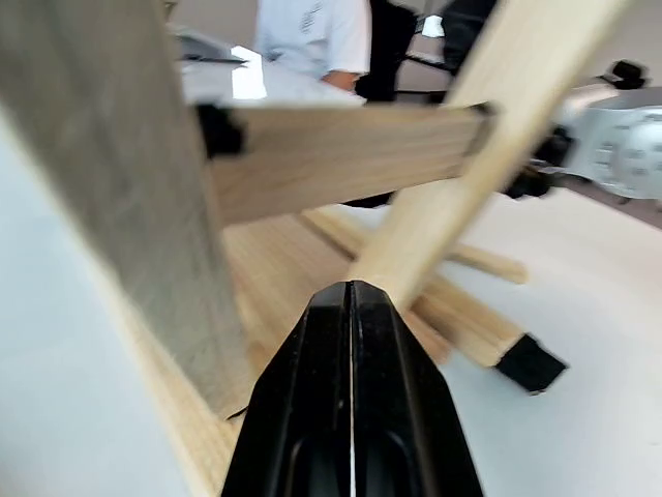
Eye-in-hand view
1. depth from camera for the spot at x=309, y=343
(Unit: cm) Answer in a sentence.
Relative to the camera, the spot at x=309, y=343 sits at a depth of 6.7 cm.
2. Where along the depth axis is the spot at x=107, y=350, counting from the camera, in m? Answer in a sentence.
In this image, the depth of the spot at x=107, y=350 is roughly 0.163 m.
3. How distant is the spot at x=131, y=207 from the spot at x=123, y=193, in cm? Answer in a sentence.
A straight line from the spot at x=123, y=193 to the spot at x=131, y=207 would be 0.4 cm long.
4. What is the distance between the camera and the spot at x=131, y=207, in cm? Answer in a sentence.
The camera is separated from the spot at x=131, y=207 by 6.4 cm.
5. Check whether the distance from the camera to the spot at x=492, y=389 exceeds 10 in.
no
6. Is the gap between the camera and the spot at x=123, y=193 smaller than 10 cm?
yes
